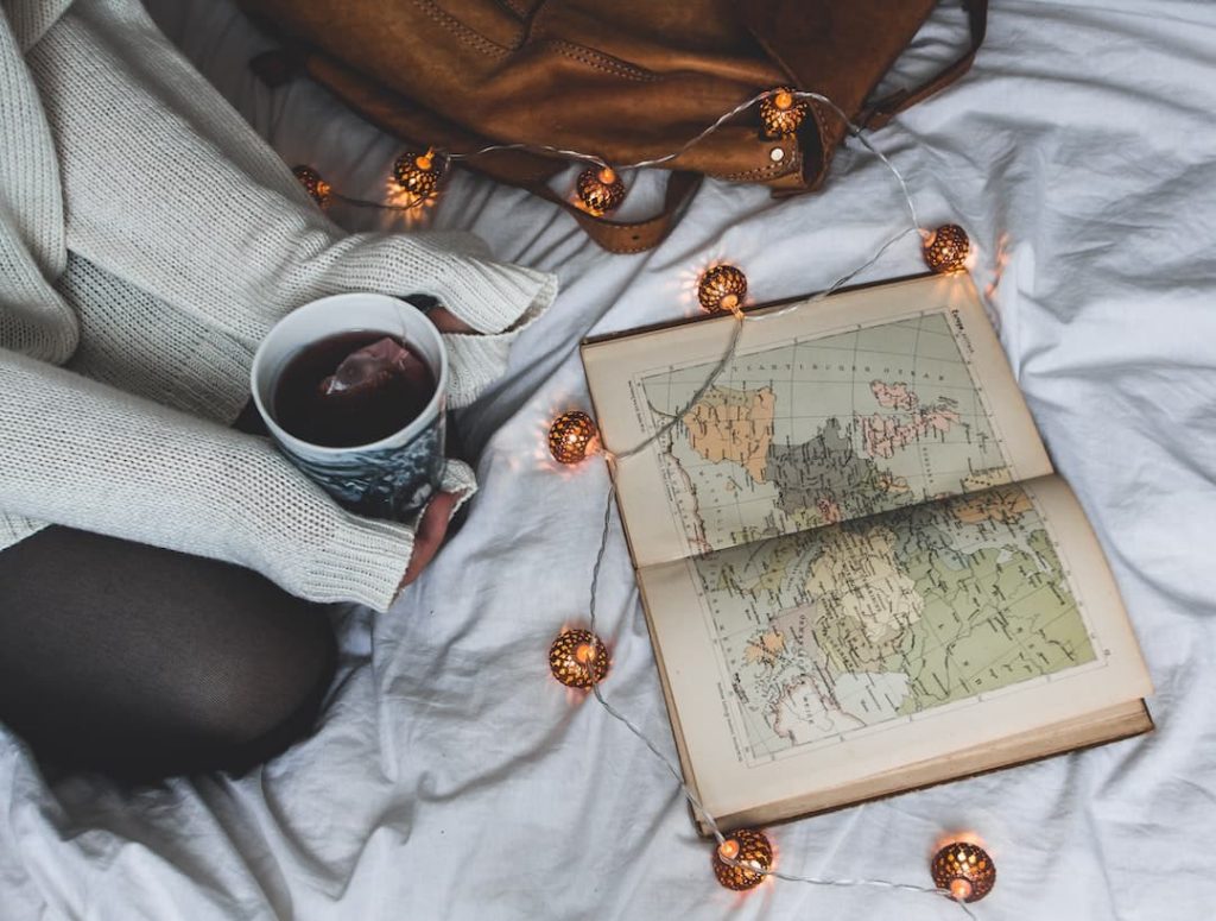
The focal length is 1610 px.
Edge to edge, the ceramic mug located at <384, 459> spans 8 cm.
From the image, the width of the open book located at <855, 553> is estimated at 23 cm.
